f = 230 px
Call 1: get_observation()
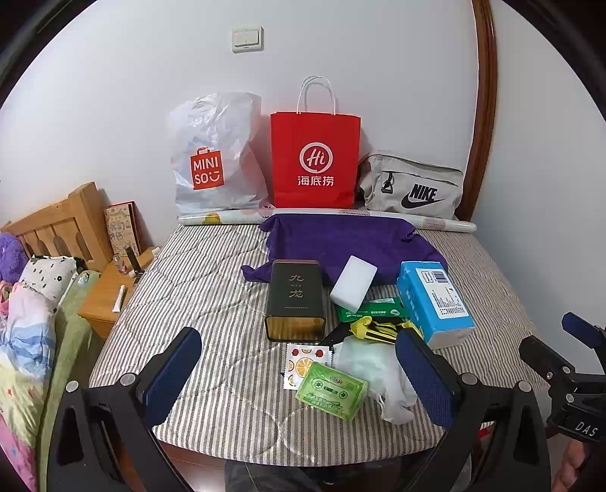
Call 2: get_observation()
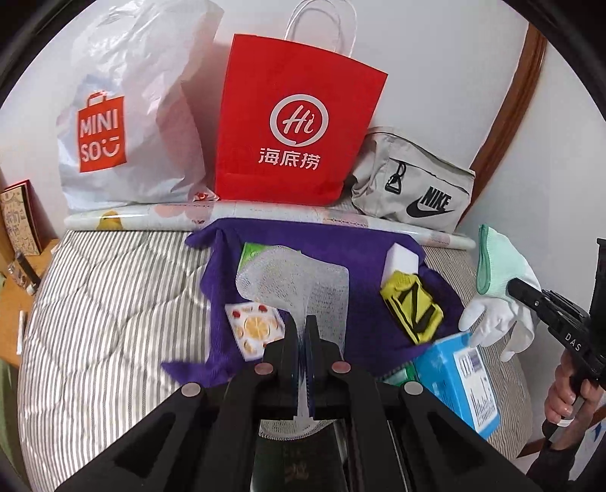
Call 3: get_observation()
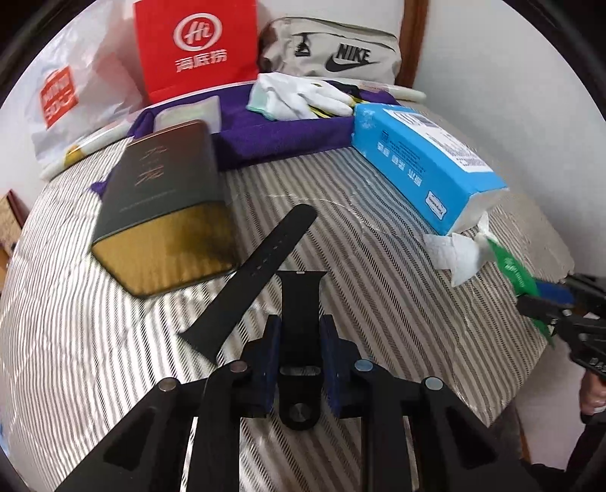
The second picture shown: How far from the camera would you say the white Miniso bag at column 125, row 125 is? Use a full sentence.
The estimated depth of the white Miniso bag at column 125, row 125 from the camera is 7.0 inches.
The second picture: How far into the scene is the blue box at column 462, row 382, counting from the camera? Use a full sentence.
From the lens, the blue box at column 462, row 382 is about 7.7 inches away.
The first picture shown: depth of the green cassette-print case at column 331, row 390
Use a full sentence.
Looking through the camera, the green cassette-print case at column 331, row 390 is about 9.5 inches away.
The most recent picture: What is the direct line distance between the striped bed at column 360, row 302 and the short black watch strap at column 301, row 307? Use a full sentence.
The segment joining the striped bed at column 360, row 302 and the short black watch strap at column 301, row 307 has a length of 1.5 inches.
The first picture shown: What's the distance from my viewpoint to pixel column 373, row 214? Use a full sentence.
The depth at pixel column 373, row 214 is 22.7 inches.
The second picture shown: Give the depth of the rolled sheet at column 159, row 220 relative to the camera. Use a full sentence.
The camera is separated from the rolled sheet at column 159, row 220 by 10.8 inches.
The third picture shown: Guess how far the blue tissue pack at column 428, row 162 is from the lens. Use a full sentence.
The blue tissue pack at column 428, row 162 appears at a camera distance of 5.9 inches.
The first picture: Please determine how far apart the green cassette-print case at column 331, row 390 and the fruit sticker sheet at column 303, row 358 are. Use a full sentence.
In the real scene, the green cassette-print case at column 331, row 390 and the fruit sticker sheet at column 303, row 358 are separated by 2.7 inches, point to point.
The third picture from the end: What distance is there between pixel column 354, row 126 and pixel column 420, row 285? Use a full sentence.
Pixel column 420, row 285 lies at a distance from pixel column 354, row 126 of about 16.5 inches.
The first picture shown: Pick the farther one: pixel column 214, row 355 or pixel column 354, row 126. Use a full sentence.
Seen from the camera, of pixel column 214, row 355 and pixel column 354, row 126 the further one is pixel column 354, row 126.
